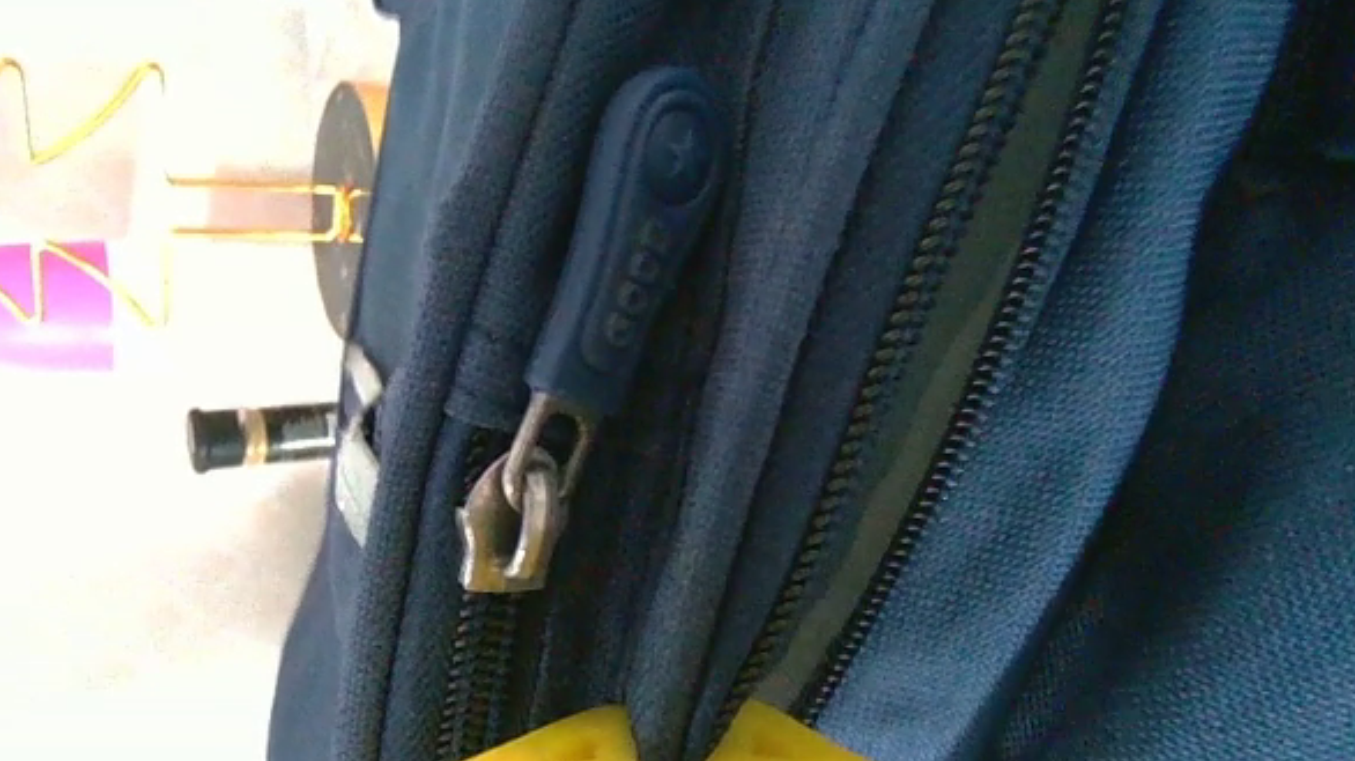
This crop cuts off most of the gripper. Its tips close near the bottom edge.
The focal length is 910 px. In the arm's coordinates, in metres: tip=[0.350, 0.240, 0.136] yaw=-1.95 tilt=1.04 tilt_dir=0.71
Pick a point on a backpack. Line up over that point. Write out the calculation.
Backpack: at (1122, 535)
Spot straight below the gripper: (813, 715)
Offset right in the image ≈ 0.019 m
Offset up in the image ≈ 0.020 m
Image right, in the arm's axes = (cos(yaw), sin(yaw)) = (cos(-1.95), sin(-1.95)) = (-0.370, -0.929)
Image up, in the arm's axes = (-sin(yaw), cos(yaw)) = (0.929, -0.370)
Move = offset right · image right + offset up · image up = 0.019 · (-0.370, -0.929) + 0.020 · (0.929, -0.370) = (0.012, -0.025) m
Target = tip + move = (0.350, 0.240) + (0.012, -0.025) = (0.362, 0.215) m
Distance to move = √(0.012² + (-0.025)²) = 0.028 m
Lined up before moving (within 0.02 m)? 0.028 ≥ 0.02, so no
